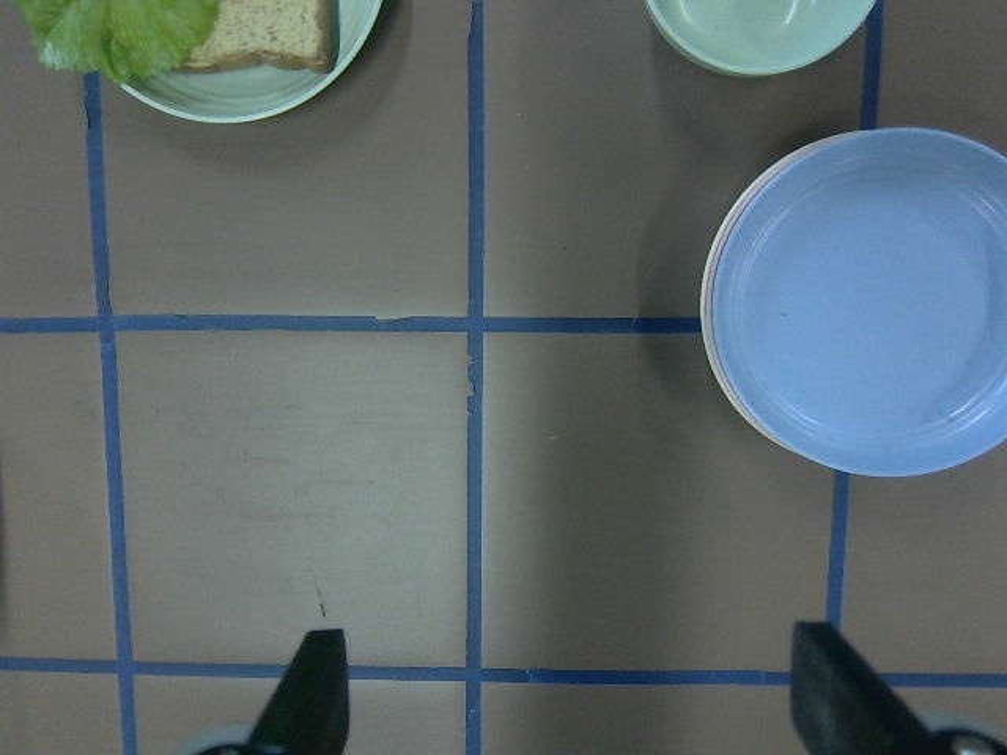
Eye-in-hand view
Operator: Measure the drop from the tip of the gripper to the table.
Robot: 12.6 inches
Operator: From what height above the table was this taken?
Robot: 18.6 inches
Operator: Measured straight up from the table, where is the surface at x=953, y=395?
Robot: 0.7 inches
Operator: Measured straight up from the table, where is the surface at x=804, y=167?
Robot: 1.1 inches
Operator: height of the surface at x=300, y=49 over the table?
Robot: 1.0 inches
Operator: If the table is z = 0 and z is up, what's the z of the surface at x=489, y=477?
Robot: 0.0 inches
